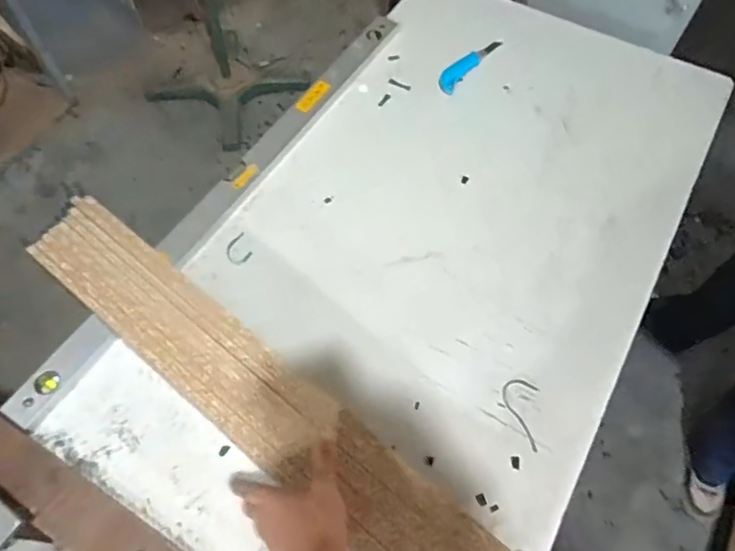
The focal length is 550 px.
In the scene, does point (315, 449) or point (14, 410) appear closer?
point (315, 449)

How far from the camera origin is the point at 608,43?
1107 mm

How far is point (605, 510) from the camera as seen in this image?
1.405 metres

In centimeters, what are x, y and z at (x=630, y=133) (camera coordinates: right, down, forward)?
(48.4, -26.1, 100.8)

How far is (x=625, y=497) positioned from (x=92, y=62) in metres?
2.257

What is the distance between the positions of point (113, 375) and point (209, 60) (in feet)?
5.882

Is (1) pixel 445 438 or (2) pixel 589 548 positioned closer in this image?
(1) pixel 445 438

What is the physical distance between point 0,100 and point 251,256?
5.260ft

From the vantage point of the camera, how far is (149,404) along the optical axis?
751 millimetres

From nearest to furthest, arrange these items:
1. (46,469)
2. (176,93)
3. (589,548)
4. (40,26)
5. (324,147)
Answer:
1. (46,469)
2. (324,147)
3. (589,548)
4. (40,26)
5. (176,93)

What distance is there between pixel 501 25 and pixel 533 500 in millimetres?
916

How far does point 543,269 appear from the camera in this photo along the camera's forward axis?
88.5 cm

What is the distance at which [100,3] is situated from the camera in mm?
1999

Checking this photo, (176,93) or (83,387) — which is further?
(176,93)

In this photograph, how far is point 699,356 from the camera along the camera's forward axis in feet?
4.781

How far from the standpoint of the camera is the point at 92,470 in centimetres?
71.1

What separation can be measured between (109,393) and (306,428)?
11.83 inches

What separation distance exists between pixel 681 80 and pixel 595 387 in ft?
2.090

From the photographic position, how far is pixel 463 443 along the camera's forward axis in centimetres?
75.3

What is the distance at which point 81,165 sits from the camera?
1860 mm

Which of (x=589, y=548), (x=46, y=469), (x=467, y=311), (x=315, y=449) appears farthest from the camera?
(x=589, y=548)

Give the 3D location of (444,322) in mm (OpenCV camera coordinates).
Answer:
(121, 73, 857)

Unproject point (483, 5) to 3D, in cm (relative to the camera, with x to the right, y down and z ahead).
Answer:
(24.4, -56.8, 115.2)
